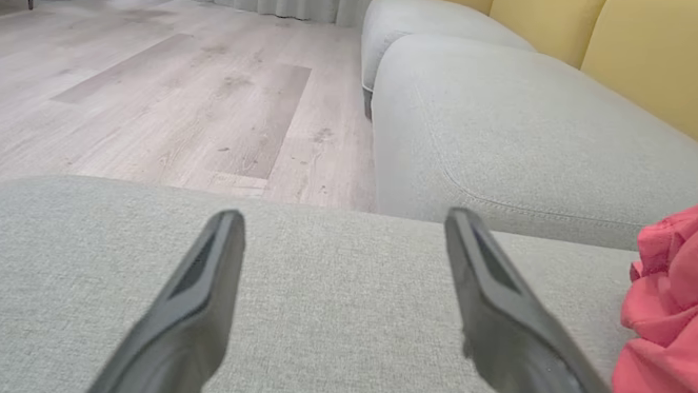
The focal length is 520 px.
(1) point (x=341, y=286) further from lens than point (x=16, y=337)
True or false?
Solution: True
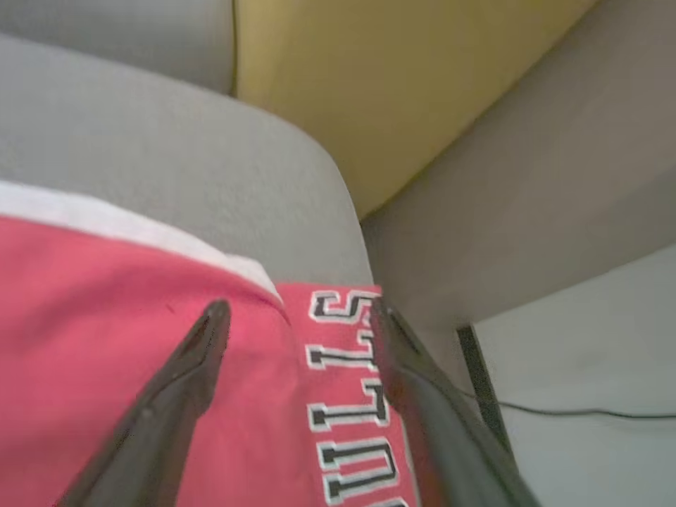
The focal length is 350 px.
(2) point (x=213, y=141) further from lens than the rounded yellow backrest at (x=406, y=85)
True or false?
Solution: False
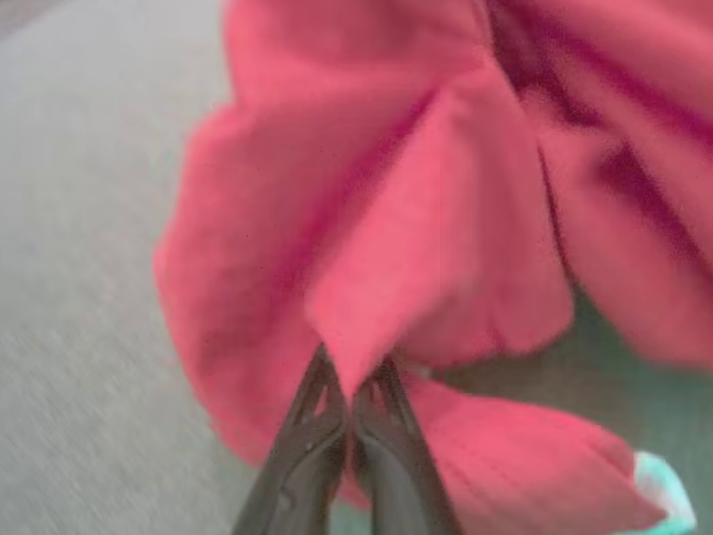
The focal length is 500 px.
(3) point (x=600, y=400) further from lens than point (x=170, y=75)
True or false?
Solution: False
